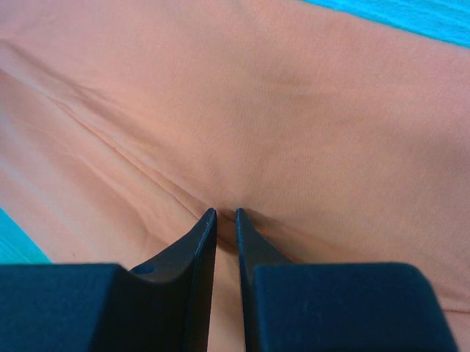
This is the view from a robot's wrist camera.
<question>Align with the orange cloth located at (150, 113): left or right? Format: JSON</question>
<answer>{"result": "left"}</answer>
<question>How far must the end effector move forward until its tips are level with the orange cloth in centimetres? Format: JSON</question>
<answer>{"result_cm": 5.0}</answer>
